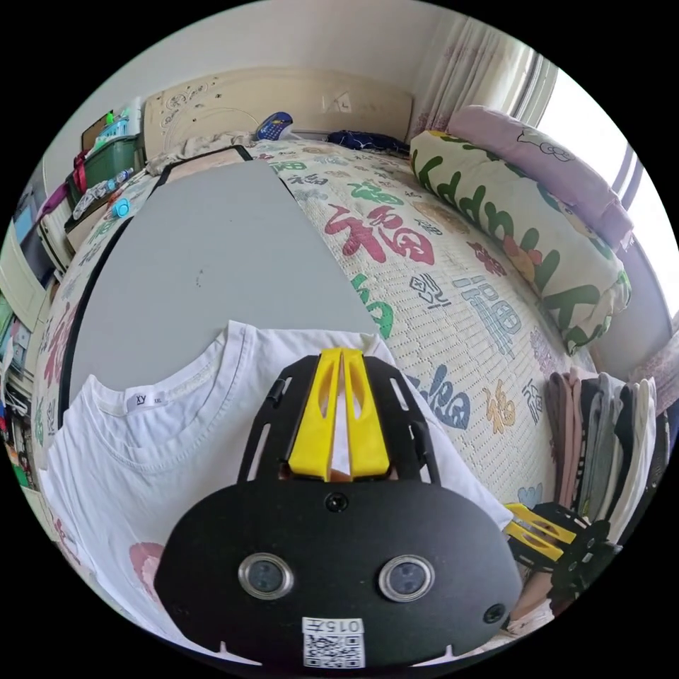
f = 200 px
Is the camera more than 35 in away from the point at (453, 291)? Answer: No.
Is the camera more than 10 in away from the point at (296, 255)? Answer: Yes.
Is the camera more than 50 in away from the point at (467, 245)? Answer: No.
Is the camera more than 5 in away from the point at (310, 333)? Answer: Yes.
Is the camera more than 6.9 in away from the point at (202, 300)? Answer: Yes.
